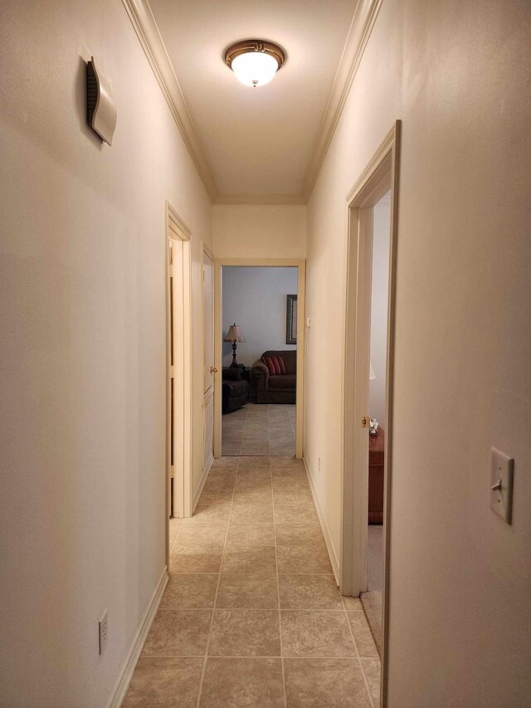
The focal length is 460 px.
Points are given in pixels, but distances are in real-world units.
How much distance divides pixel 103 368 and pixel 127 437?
0.40 metres

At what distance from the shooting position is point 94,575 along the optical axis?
1483 millimetres

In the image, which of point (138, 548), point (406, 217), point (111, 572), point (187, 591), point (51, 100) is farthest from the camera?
point (187, 591)

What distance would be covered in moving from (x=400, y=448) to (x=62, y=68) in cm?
142

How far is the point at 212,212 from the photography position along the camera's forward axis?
15.5ft

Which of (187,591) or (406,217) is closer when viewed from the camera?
(406,217)

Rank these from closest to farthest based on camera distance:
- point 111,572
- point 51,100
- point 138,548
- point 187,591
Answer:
point 51,100 < point 111,572 < point 138,548 < point 187,591

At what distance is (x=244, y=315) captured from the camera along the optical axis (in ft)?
29.3

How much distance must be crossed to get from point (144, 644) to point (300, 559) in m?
1.08

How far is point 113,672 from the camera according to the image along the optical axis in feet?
5.49

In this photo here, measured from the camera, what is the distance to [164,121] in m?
2.45

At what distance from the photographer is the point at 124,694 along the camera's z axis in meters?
1.77

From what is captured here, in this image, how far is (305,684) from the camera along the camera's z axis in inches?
73.4

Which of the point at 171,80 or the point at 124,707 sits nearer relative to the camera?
the point at 124,707

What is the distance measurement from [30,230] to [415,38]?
115 centimetres

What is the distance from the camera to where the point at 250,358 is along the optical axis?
896 centimetres

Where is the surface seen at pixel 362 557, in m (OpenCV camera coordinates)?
(0.51, 1.07, 2.45)

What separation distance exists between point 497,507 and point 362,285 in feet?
5.31

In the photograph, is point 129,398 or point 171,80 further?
point 171,80

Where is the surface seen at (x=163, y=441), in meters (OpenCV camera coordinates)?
(-0.54, 0.47, 2.48)

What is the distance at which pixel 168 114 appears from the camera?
252 centimetres

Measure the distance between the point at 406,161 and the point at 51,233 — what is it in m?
1.01

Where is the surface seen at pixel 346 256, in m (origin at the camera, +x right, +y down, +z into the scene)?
(0.41, -0.50, 2.34)
